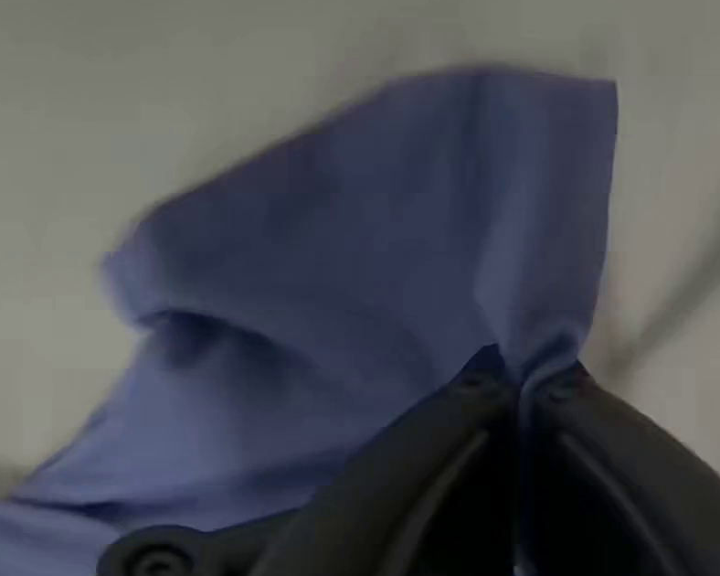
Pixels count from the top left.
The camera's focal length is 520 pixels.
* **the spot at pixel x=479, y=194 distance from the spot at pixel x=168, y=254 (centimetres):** 10
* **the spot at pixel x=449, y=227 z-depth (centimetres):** 14
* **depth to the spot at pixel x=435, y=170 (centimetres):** 14
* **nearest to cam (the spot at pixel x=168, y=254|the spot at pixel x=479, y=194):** spot at pixel x=479, y=194
